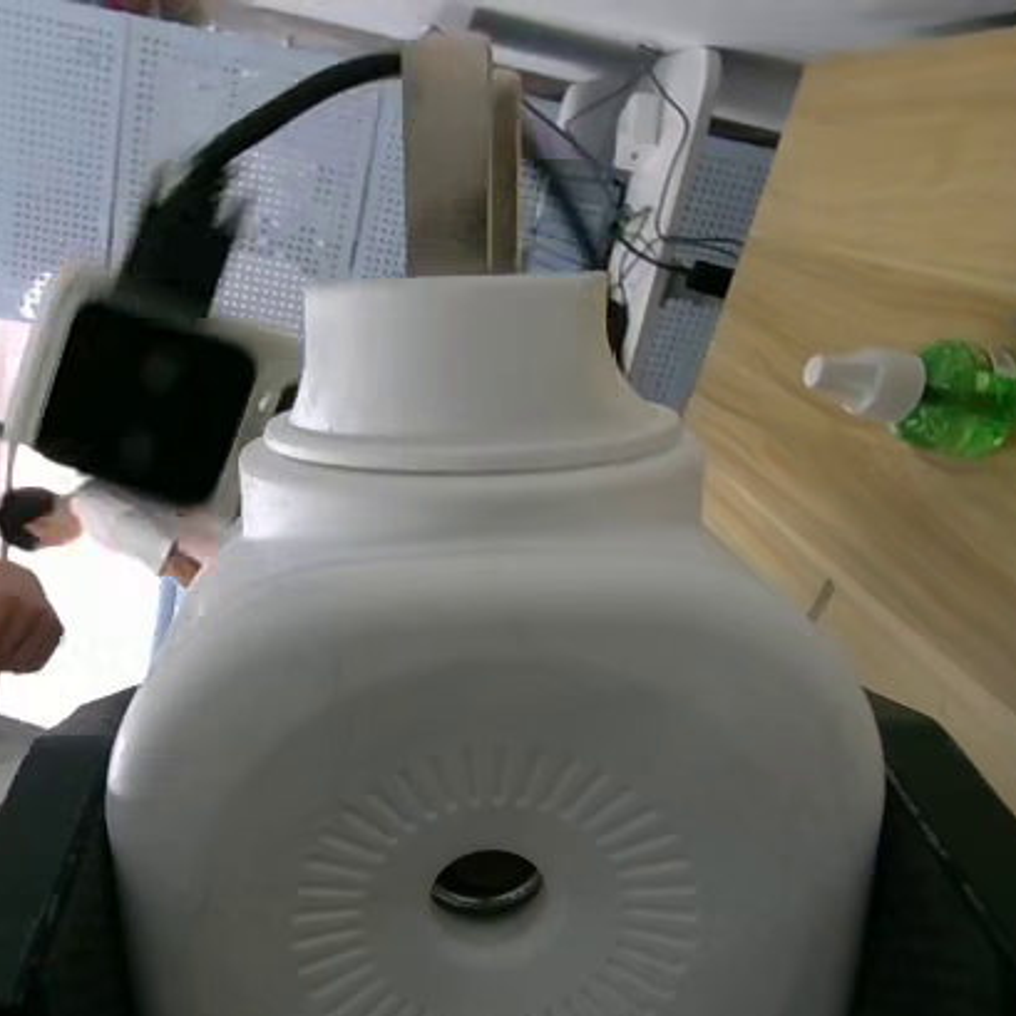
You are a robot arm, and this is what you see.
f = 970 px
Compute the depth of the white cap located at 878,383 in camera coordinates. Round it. Roughly 38 centimetres.
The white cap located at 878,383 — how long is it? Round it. Roughly 5 centimetres.
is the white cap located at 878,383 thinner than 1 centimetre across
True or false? False.
